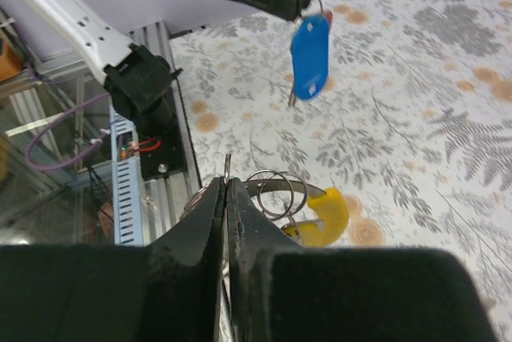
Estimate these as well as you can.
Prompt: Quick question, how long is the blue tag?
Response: Probably 0.041 m.

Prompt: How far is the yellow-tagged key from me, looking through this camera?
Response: Roughly 0.167 m.

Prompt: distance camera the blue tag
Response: About 0.157 m from the camera.

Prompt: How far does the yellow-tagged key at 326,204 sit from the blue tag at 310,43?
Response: Estimated: 0.076 m.

